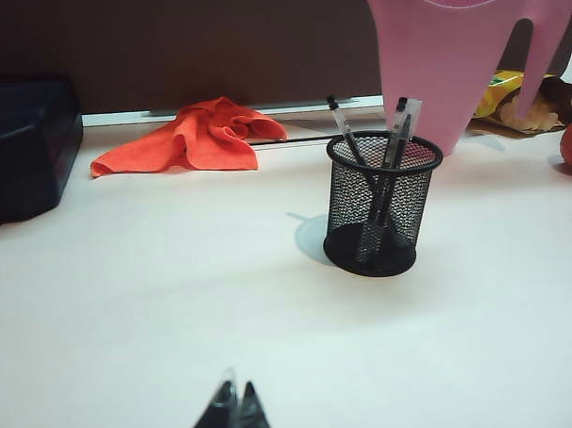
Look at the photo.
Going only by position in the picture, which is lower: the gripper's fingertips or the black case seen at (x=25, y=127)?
The gripper's fingertips

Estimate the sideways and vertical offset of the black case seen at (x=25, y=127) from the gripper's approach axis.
Left by 232mm and down by 35mm

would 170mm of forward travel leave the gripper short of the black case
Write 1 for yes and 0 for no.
1

